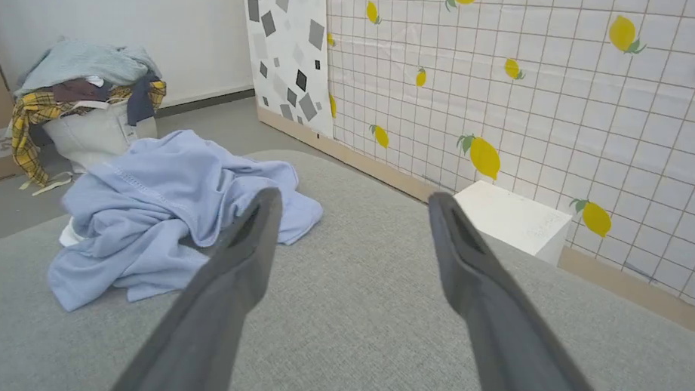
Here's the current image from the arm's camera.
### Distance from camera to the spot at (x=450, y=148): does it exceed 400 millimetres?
Yes.

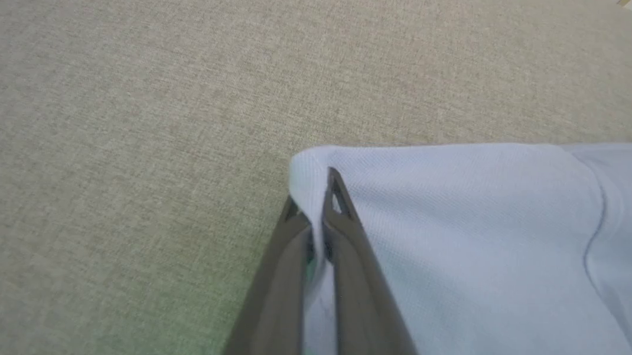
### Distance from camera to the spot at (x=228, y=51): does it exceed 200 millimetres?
No.

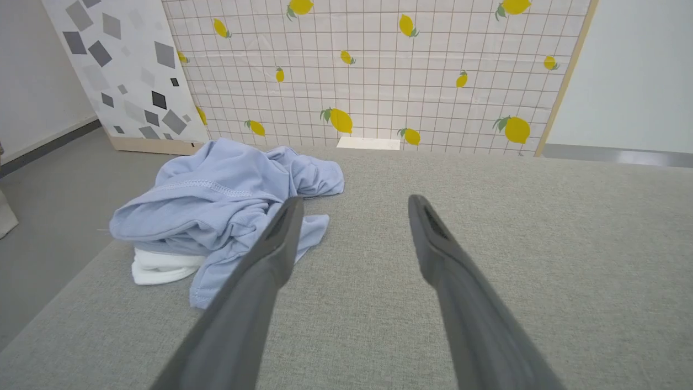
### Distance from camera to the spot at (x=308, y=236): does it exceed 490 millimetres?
No.

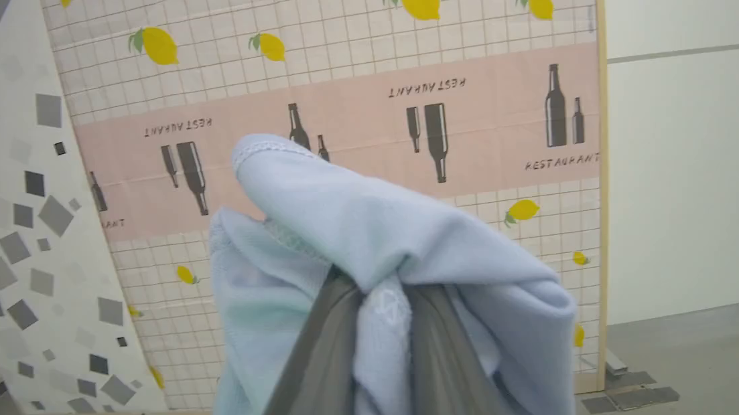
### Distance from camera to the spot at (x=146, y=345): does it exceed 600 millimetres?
Yes.

